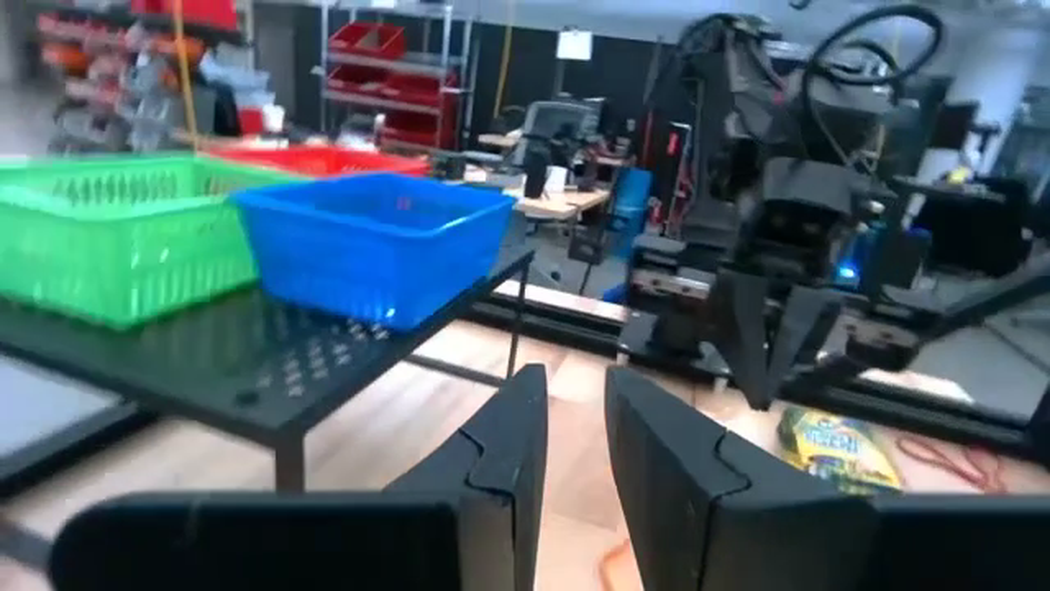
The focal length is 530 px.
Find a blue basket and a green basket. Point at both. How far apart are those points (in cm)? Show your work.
Blue basket: at (373, 243), depth ~ 25.1 cm
Green basket: at (122, 235), depth ~ 21.9 cm
Gap in the image plane ~ 9.6 cm
Depth gap = 25.1 - 21.9 = 3.2 cm
Distance = sqrt(gap in the image plane**2 + depth gap**2) = sqrt(9.6**2 + 3.2**2) = 10.1 cm
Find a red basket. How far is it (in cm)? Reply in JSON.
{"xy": [369, 40], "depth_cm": 465.2}
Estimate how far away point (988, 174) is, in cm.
336.6
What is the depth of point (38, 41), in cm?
252.5
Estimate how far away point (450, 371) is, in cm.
52.6
